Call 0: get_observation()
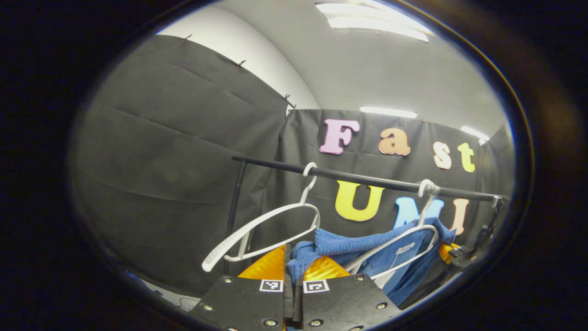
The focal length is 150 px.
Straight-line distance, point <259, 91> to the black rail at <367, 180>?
Looks like 120.6 cm.
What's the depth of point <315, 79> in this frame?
Depth: 221.9 cm.
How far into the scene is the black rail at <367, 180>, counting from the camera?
About 23.8 cm.
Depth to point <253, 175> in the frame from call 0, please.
I'd say 98.1 cm.
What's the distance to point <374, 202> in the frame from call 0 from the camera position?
Point <374, 202> in the frame from call 0 sits about 76.0 cm away.
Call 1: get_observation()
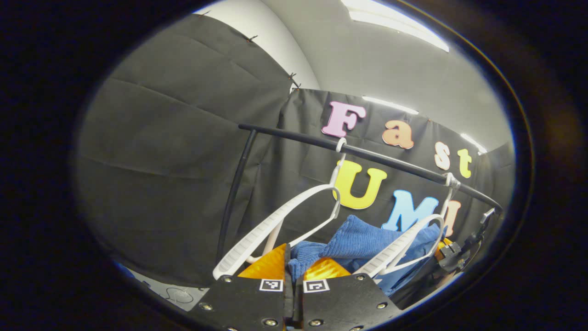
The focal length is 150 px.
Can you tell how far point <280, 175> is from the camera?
It's about 95.4 cm away.
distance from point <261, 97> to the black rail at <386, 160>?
Just about 97.9 cm.
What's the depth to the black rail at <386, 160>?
21.7 cm.
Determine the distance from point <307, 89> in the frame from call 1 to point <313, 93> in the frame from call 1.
10.2 cm or so.
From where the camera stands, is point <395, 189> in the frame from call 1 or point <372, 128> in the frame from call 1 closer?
Point <395, 189> in the frame from call 1, by the look of it.
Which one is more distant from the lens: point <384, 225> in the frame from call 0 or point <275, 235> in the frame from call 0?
That's point <275, 235> in the frame from call 0.
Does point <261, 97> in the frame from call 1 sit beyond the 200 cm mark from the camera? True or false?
False.
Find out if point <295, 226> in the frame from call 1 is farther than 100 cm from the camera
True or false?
False.
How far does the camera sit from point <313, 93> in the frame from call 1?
About 113.1 cm.
